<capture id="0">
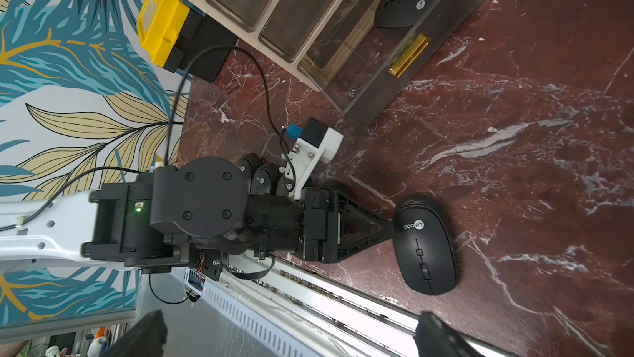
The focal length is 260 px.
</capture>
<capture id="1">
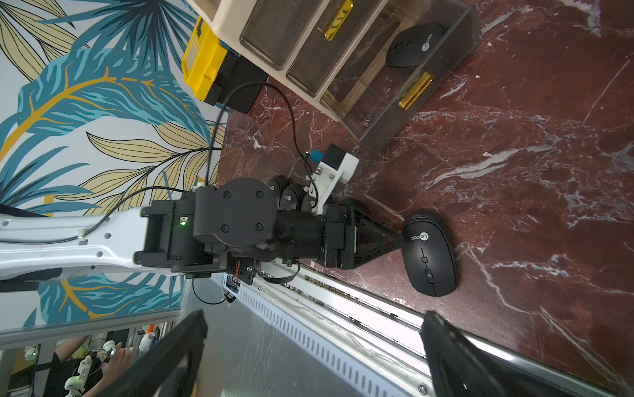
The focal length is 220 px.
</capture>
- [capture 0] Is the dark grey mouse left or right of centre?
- right
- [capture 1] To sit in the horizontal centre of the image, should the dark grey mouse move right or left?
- left
